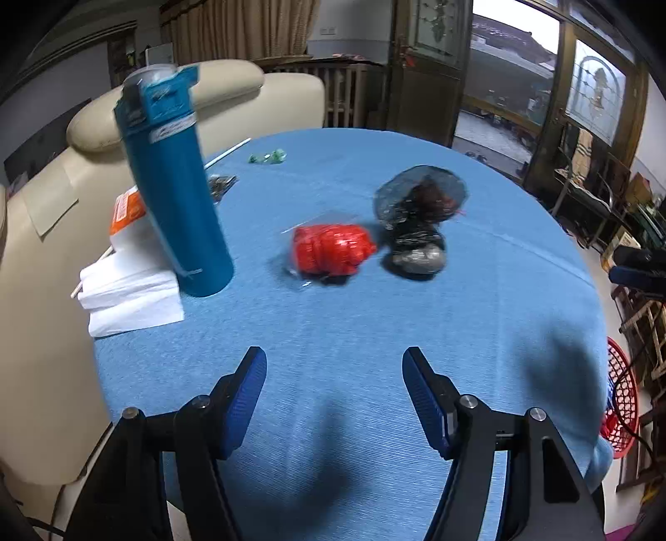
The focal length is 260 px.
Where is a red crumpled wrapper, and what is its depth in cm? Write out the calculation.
Position in the image: (331, 249)
Endpoints: (288, 252), (376, 250)
Size in the image = √((376 − 288)² + (252 − 250)²) = 88 px
Physical size ≈ 8.7 cm
Depth = focal length × physical size / size in the image = 260 × 8.7 / 88 = 25.7 cm
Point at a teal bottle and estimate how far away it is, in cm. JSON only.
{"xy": [175, 187], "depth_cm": 15.8}
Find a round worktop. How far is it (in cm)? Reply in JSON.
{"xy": [479, 316], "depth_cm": 23.7}
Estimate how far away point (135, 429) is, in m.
0.053
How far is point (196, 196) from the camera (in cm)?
17.8
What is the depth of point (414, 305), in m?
0.245
